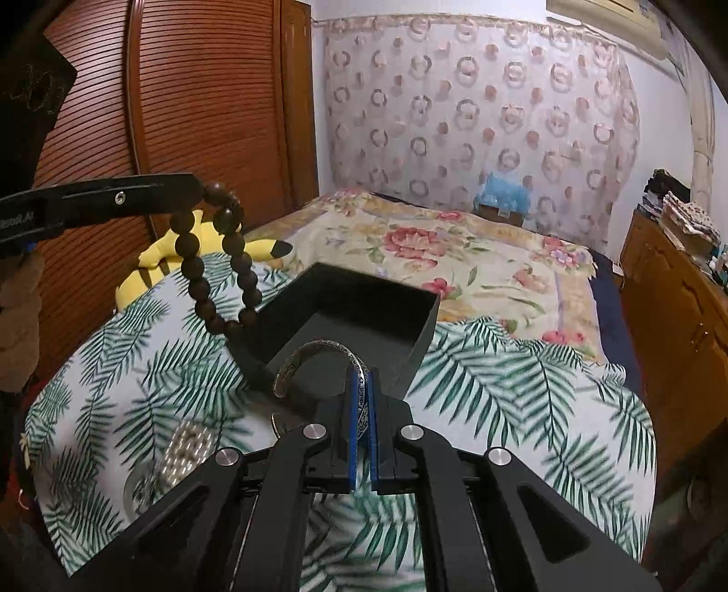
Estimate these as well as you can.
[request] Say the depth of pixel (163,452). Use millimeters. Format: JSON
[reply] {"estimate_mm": 172}
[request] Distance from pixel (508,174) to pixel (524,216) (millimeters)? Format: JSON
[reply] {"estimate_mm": 309}
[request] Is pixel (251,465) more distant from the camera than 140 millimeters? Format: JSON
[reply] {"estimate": false}
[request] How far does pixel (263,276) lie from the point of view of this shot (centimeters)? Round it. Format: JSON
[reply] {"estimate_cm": 36}
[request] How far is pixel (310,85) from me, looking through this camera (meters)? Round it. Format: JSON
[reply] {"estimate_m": 1.69}
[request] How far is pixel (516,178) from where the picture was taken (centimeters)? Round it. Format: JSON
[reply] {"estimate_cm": 155}
